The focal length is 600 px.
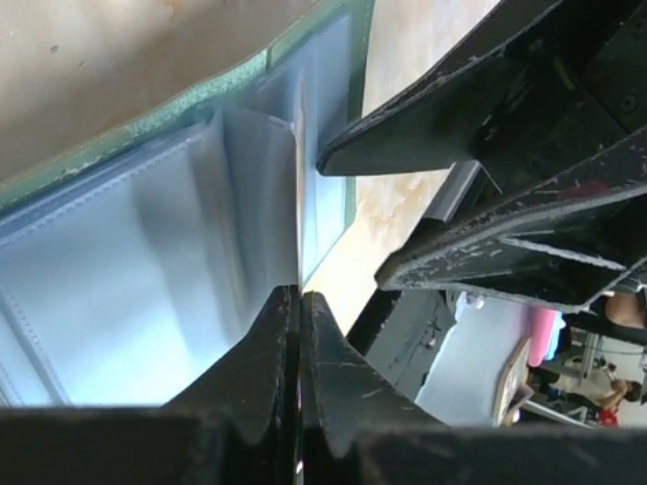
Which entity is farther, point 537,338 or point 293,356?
point 537,338

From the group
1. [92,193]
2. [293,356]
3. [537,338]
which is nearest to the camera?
[293,356]

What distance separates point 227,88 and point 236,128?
10 millimetres

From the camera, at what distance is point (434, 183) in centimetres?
40.0

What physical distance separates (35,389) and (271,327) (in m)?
0.063

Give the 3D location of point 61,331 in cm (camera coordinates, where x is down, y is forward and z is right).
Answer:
(2.0, 13.1, -5.9)

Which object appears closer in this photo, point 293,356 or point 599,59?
point 293,356

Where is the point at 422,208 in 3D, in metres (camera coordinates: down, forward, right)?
(-0.022, 0.388, 0.063)

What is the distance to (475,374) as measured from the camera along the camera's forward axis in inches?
26.09

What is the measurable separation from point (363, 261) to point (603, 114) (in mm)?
155

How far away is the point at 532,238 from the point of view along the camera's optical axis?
17.5cm

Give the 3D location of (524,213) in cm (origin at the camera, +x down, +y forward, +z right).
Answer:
(-0.8, 16.4, 5.4)

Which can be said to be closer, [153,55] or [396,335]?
[153,55]

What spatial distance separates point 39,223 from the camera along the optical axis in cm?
11.7

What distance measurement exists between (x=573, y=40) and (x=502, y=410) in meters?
0.731

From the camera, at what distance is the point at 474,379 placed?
671mm

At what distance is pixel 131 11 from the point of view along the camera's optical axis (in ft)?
0.492

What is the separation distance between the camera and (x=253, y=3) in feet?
0.628

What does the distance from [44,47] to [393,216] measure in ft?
0.797

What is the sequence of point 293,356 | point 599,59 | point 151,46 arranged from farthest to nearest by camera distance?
point 599,59 > point 151,46 > point 293,356

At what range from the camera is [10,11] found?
12.2 centimetres

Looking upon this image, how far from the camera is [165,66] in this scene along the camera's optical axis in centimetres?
16.5
